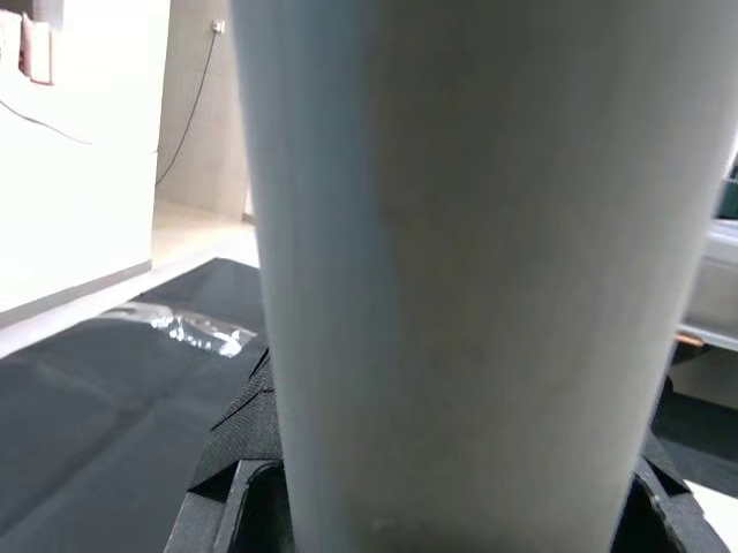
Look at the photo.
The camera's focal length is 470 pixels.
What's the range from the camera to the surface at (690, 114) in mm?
42
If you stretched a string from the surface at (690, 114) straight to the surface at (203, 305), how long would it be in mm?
582
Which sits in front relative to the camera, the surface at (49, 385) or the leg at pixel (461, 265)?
leg at pixel (461, 265)
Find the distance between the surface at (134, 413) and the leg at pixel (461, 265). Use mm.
407
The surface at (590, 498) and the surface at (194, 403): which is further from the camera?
surface at (194, 403)
